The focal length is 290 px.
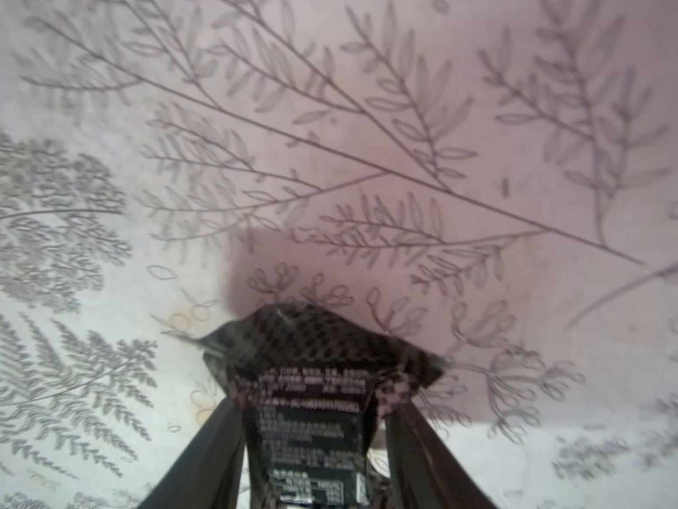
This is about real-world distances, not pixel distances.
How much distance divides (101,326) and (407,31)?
0.125 m

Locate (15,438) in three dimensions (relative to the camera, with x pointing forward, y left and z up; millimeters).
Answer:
(131, 158, -84)

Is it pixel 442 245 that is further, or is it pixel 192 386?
pixel 192 386

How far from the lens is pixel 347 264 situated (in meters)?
0.082

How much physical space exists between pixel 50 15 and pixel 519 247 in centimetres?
12.3

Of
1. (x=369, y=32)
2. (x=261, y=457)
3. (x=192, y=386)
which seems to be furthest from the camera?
(x=192, y=386)

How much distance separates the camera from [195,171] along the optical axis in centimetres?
7.4

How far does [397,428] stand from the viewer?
8.1 centimetres

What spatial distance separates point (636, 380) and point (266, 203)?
11.3cm

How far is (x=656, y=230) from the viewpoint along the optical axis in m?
0.074

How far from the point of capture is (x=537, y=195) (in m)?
0.073

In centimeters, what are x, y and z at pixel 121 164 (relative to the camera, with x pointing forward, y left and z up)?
(7.4, 5.9, 2.3)

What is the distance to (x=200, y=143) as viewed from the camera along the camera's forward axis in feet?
0.233

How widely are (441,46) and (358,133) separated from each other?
0.073 ft

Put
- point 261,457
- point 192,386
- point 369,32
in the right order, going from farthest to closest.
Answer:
point 192,386 > point 261,457 > point 369,32

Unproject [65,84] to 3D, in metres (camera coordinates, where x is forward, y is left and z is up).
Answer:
(0.067, 0.069, 0.040)

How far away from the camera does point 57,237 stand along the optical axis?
0.085 m

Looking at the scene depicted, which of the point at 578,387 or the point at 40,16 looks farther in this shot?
the point at 578,387

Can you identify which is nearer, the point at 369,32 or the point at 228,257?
the point at 369,32

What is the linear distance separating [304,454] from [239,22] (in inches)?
3.89

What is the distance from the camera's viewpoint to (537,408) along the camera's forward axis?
0.323 ft

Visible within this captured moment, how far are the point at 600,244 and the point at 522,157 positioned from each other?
0.029 metres

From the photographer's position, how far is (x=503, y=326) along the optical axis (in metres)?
0.087
